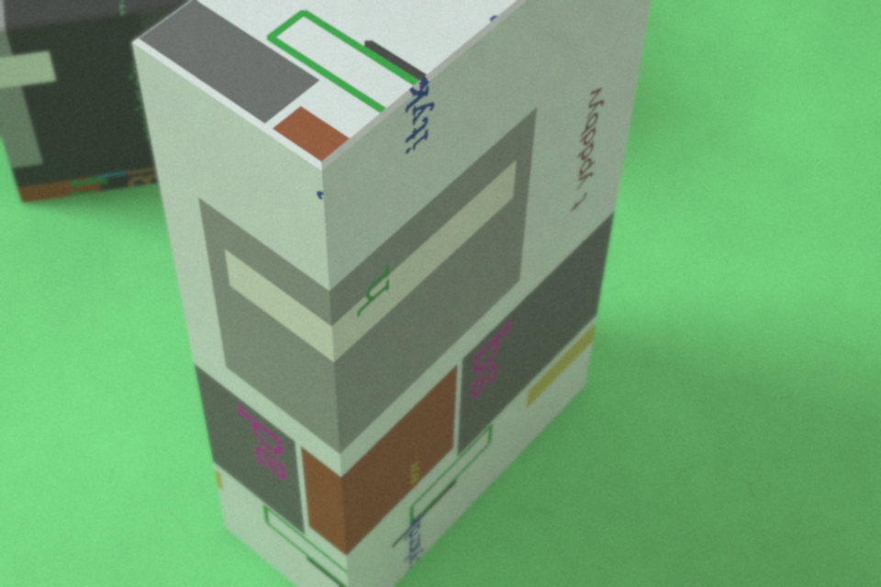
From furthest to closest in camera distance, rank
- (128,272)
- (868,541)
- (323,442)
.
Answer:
(128,272) → (868,541) → (323,442)

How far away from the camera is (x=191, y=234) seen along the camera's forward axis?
284mm

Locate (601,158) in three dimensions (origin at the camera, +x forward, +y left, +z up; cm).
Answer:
(32.7, -3.4, 2.9)

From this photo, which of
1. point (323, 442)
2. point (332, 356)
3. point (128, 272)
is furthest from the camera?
point (128, 272)

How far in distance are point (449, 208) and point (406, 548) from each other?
116 millimetres

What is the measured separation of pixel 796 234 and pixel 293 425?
0.634ft

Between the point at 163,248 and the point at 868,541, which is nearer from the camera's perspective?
the point at 868,541

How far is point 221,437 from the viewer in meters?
0.343

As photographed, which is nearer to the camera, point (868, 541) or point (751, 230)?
point (868, 541)

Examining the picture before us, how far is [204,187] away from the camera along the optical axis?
267 millimetres

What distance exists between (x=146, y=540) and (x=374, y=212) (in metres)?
0.158

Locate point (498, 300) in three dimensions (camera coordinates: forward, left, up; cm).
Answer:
(32.5, -1.2, -0.1)

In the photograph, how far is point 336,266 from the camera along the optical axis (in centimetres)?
25.7

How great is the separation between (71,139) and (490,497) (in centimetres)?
15.3

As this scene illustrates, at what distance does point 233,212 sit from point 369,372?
4.5cm

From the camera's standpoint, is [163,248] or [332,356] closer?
[332,356]

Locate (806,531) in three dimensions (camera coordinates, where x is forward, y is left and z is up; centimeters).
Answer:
(38.7, -9.1, -6.0)

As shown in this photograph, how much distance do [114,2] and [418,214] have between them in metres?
0.163

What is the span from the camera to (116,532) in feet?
1.256

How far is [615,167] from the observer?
337 mm

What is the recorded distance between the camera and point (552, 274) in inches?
13.49

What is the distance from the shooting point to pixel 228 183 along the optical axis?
0.260 m

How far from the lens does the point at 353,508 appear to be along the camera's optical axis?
12.79 inches
